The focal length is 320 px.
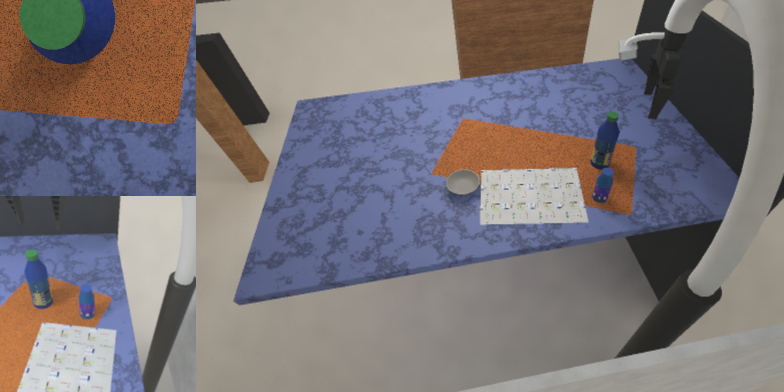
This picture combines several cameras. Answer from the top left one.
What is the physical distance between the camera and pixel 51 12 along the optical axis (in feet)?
0.51

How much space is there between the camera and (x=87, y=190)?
1.242ft

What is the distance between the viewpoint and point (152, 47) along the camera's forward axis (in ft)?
1.10

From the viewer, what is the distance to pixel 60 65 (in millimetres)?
344

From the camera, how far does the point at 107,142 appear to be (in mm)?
363

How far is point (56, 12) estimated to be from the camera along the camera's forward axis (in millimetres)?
154

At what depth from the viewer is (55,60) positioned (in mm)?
212
